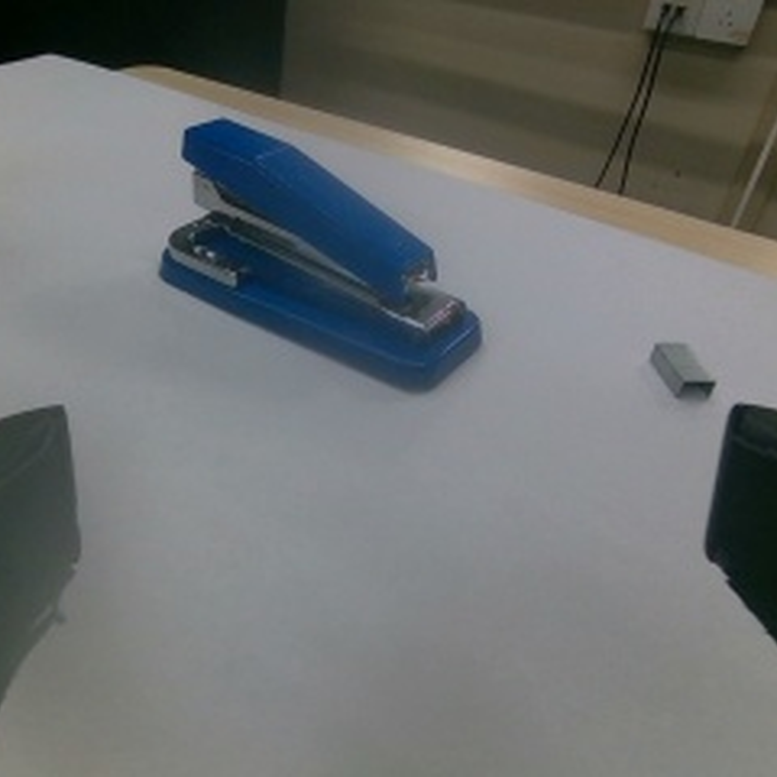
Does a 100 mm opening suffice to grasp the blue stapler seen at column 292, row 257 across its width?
yep
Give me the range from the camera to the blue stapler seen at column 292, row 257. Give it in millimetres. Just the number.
270
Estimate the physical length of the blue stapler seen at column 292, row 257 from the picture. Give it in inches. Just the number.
5.0
